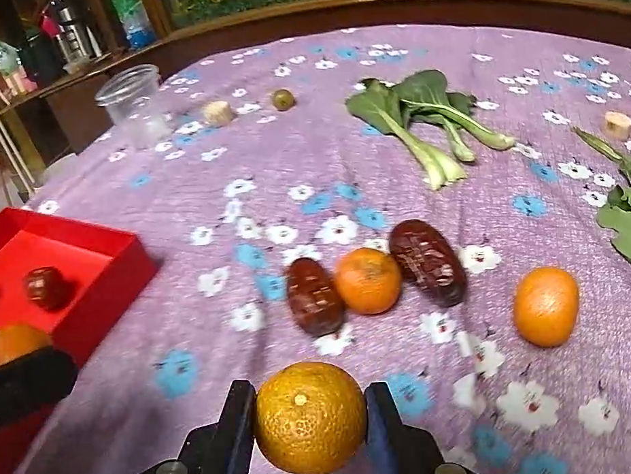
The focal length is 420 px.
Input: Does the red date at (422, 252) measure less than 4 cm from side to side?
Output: yep
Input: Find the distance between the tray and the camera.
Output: Depth: 35.4 cm.
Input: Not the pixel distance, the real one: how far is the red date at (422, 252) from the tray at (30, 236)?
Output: The distance is about 37.1 cm.
